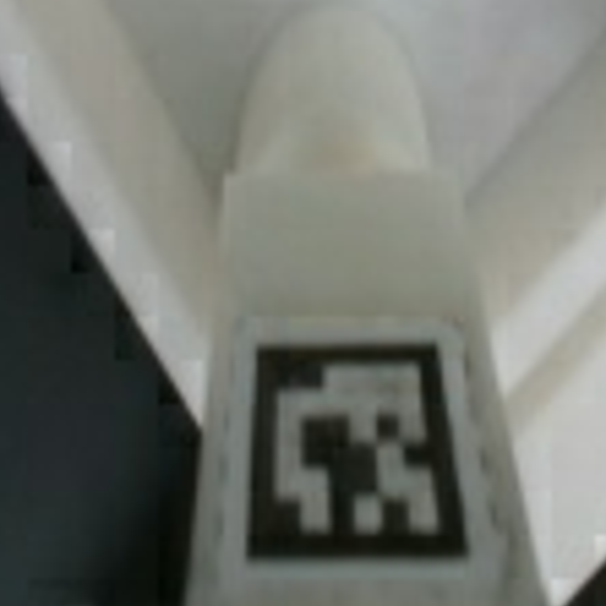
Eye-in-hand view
**Question:** Compare the depth of pixel (155, 586) and pixel (586, 335); which is closer to the camera?
**Answer:** pixel (586, 335)

**Question:** What distance is pixel (166, 488) from the camera at (millimeters)? Roughly is fine.
**Answer:** around 174 millimetres

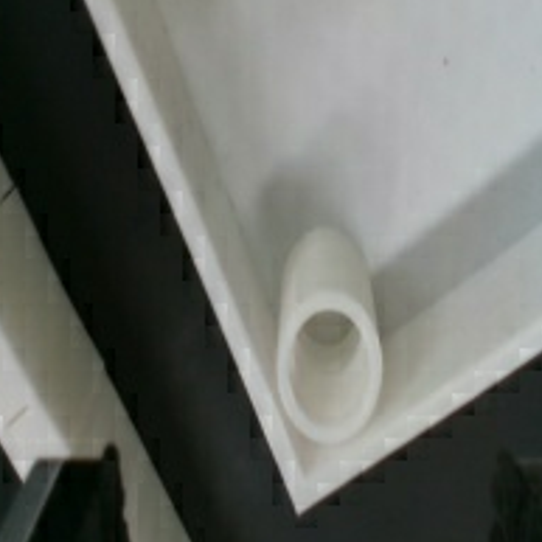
**Question:** What distance is the round corner socket at pixel (332, 338) from the camera at (millimeters)? Roughly is fine.
**Answer:** around 161 millimetres

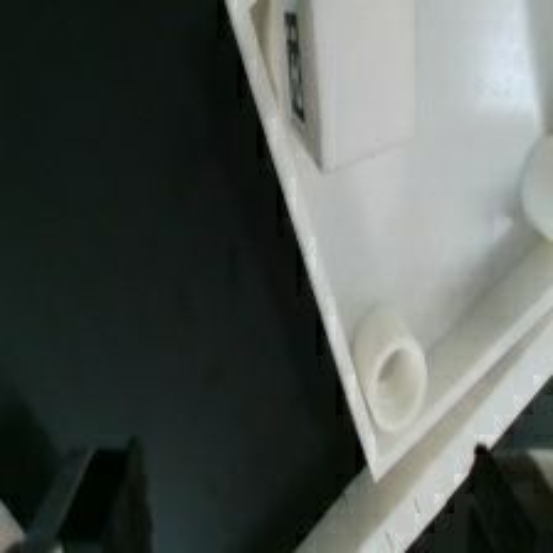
**Question:** What distance is the empty round corner socket at pixel (396, 376) from the camera at (millimeters)? Roughly is fine.
**Answer:** around 236 millimetres

